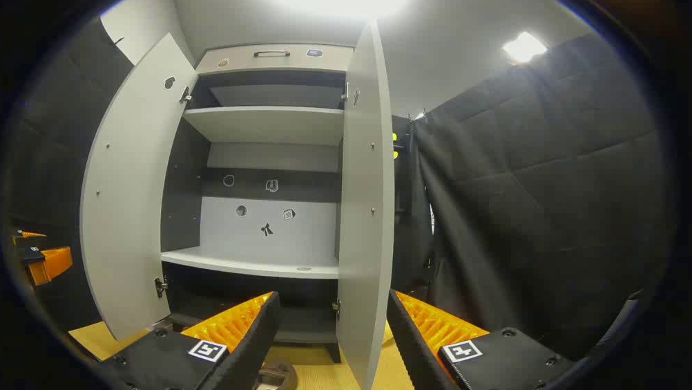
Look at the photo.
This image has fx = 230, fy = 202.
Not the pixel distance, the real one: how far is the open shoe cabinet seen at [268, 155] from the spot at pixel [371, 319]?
0.709m.
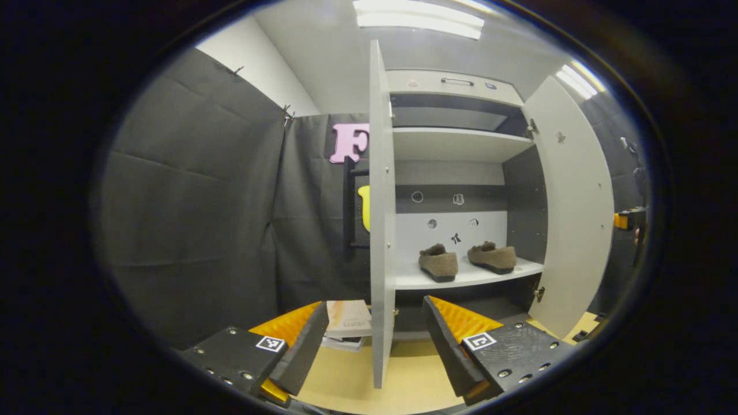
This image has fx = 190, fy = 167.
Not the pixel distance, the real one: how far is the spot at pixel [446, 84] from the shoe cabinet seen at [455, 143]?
0.265m.
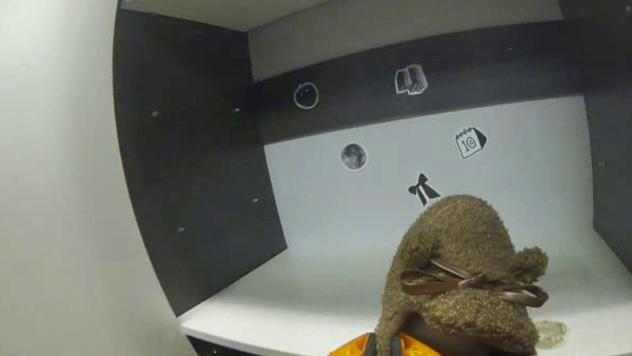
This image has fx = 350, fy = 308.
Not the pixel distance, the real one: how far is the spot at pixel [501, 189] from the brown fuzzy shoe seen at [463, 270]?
0.329m.
